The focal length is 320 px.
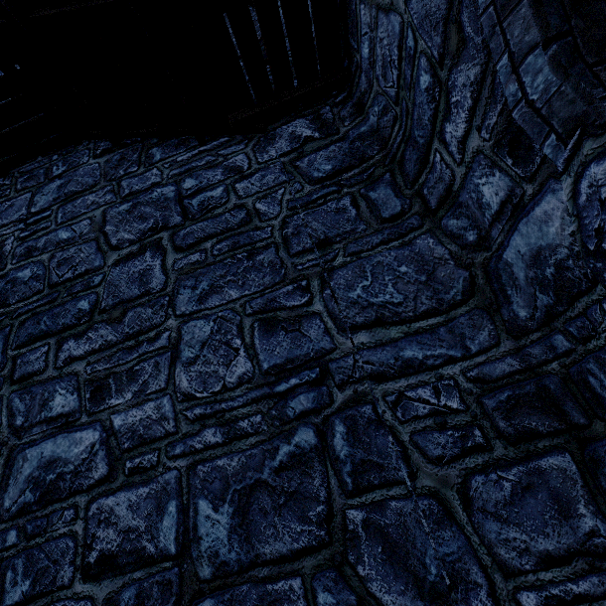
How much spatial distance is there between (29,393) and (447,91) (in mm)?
4654

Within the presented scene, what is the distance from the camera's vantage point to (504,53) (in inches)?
62.0

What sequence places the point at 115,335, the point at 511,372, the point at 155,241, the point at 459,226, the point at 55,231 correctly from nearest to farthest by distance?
the point at 511,372, the point at 459,226, the point at 115,335, the point at 155,241, the point at 55,231

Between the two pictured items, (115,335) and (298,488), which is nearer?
(298,488)

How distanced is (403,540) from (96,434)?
270 centimetres

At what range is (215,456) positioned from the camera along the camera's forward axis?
2614mm

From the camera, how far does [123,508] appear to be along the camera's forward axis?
8.50ft

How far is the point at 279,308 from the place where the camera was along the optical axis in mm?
3050

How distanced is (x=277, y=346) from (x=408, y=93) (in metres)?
2.52

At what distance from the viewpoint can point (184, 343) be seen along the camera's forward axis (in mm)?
3108

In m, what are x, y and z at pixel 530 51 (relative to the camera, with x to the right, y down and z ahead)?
(1.02, -1.14, 1.44)

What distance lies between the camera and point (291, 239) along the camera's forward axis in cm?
336

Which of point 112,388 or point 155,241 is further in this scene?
point 155,241

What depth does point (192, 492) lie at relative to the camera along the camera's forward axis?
2538 millimetres

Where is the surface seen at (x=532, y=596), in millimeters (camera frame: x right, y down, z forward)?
(1362, 1741, 1925)

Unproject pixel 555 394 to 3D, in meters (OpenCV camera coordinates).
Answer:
(1.70, 0.62, 2.18)

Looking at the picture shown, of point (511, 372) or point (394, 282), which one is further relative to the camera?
point (394, 282)

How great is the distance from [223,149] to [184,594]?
455 cm

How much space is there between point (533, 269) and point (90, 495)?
3.83 m

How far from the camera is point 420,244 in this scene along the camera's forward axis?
9.78ft

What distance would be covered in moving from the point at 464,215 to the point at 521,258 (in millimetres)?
646

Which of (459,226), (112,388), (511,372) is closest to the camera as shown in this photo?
(511,372)

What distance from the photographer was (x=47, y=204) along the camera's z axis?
14.8ft
